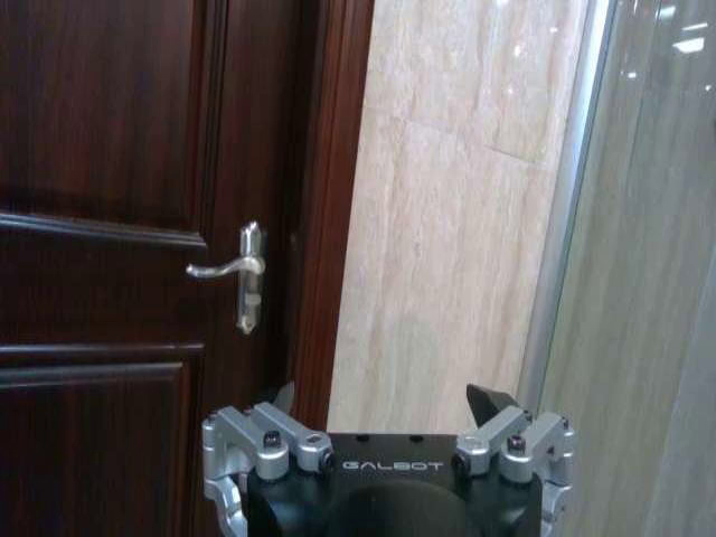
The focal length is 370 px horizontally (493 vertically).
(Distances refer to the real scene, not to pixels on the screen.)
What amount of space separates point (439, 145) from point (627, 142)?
0.38 meters

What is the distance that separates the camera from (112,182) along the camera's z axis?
502 millimetres

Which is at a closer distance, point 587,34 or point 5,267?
point 5,267

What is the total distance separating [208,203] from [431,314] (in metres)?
0.40

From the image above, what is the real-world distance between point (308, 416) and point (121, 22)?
1.592ft

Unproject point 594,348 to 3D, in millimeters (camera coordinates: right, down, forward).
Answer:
(451, 113, 709)

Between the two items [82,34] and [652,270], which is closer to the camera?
[82,34]

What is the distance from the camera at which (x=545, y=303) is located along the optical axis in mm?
756

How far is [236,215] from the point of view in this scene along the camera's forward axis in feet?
1.87

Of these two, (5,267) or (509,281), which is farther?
(509,281)

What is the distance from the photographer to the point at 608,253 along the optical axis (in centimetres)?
70.3

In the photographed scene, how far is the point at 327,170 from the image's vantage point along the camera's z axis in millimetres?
522

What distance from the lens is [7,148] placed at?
1.487 feet

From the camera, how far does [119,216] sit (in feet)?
1.67

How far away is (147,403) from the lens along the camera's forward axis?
1.826 ft

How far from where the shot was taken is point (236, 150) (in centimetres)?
55.7

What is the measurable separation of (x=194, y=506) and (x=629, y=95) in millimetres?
970

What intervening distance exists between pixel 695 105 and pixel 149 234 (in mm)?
895

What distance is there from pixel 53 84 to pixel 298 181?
0.32 metres

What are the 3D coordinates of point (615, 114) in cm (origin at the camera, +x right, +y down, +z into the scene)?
(49.3, -23.0, 70.9)

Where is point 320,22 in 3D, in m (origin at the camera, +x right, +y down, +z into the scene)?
(-0.062, -0.268, 0.521)
